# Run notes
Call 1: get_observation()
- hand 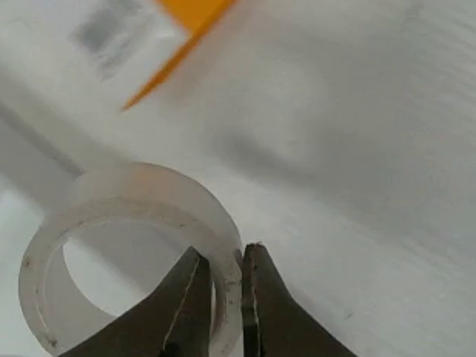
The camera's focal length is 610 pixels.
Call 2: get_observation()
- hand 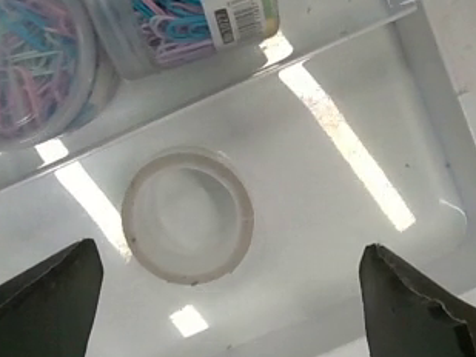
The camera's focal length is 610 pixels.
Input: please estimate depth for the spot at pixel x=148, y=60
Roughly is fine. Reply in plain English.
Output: That's 8 inches.
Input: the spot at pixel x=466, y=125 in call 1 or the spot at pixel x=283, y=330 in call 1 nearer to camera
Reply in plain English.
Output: The spot at pixel x=283, y=330 in call 1.
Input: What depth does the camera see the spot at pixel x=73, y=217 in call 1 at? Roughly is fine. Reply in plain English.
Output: Somewhere near 5 inches.
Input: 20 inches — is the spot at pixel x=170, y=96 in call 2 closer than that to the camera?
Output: Yep
